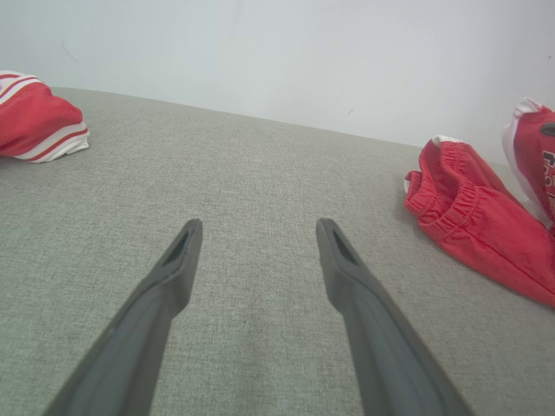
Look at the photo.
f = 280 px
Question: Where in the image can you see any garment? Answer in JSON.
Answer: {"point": [493, 231]}

